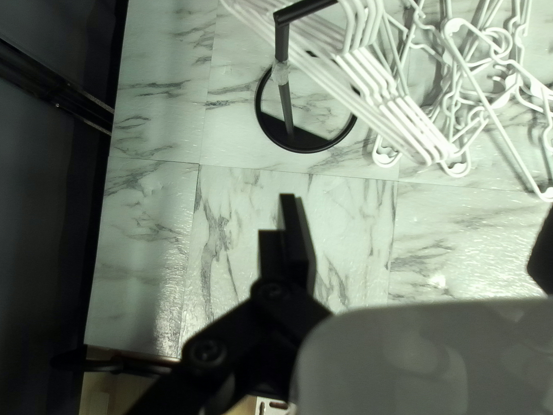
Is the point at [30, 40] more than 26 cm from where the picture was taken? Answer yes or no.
yes

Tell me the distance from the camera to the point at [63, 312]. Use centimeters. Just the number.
75.5

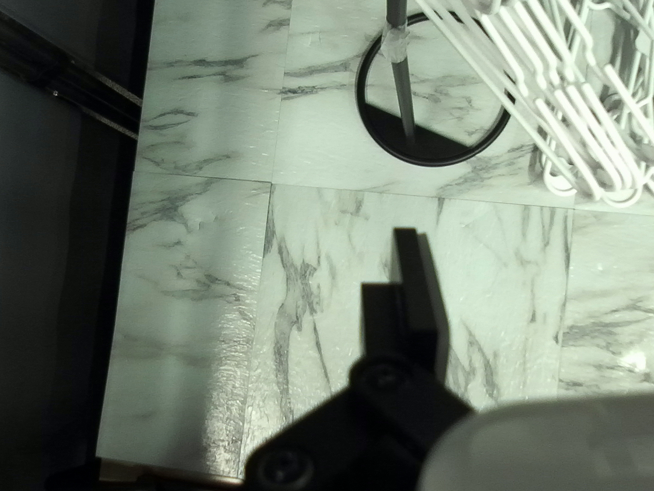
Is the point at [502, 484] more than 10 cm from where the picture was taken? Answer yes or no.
no

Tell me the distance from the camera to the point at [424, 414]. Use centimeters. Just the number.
9.8

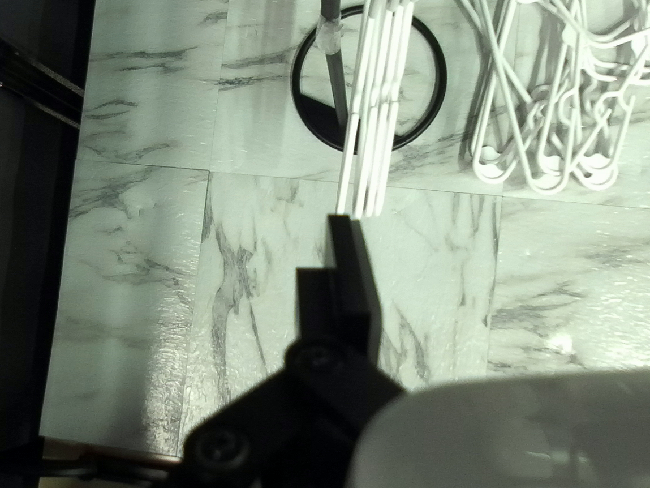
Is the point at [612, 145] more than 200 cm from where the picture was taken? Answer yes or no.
no

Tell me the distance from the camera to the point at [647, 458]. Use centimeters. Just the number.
7.5

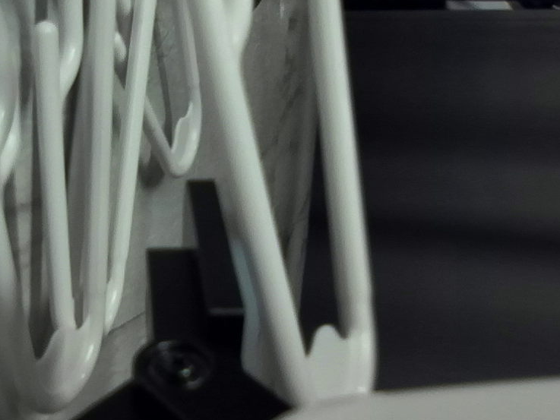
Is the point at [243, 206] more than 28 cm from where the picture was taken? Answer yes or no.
no

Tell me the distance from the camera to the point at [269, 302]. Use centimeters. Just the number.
11.7

